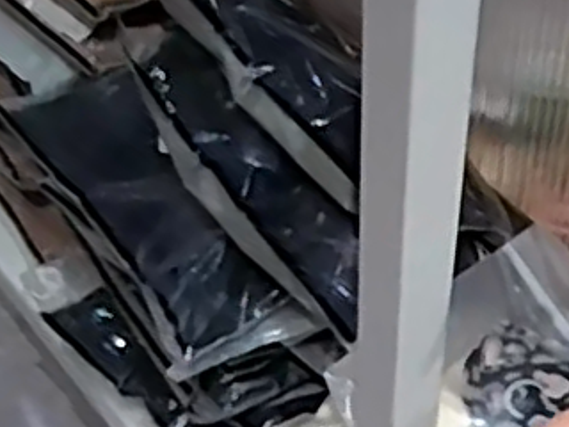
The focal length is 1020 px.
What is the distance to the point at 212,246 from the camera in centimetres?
71.3

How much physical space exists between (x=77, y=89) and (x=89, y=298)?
205 millimetres

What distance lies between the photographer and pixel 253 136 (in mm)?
753

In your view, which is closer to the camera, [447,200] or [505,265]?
[447,200]

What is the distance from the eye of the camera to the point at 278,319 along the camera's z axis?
2.304 feet

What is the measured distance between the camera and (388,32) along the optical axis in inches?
11.52

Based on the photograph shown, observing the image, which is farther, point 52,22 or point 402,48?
point 52,22

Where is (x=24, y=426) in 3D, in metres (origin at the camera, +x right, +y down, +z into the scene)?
(-0.234, 0.193, 0.964)

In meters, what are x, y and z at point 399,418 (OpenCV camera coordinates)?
(0.044, 0.079, 0.391)

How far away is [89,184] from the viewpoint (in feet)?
2.520

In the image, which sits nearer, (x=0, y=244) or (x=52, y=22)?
(x=52, y=22)

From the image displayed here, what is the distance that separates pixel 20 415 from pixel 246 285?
38.2cm

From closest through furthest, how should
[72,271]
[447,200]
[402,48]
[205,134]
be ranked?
[402,48], [447,200], [205,134], [72,271]

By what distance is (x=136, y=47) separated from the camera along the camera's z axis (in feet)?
2.483

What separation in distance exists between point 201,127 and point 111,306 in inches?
10.20

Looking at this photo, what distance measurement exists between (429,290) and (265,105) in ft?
1.199

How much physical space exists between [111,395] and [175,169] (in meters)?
0.250

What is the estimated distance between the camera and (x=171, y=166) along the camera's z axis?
2.460 ft

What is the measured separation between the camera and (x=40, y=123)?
81.8 cm

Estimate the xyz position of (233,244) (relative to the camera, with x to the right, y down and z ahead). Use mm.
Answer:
(-33, 21, 700)

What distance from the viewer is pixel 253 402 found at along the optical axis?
770 millimetres

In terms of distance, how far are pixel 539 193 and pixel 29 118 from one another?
1.413 feet

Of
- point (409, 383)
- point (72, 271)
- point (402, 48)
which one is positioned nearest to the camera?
point (402, 48)
